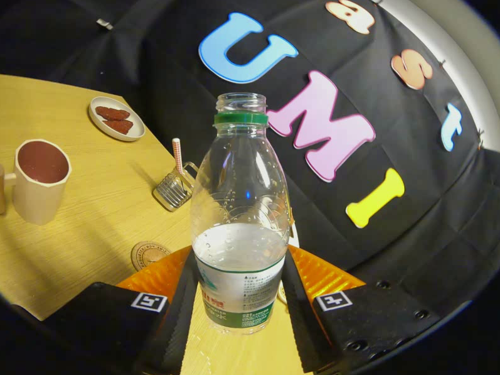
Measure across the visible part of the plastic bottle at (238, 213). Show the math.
Actual span ≈ 5.4 cm
Endpoints: (191, 214), (289, 212)
Apparent span = √((289 - 191)² + (214 - 212)²) = 98 px
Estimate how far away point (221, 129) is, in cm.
10.9
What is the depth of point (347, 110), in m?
0.644
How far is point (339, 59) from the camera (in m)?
0.615
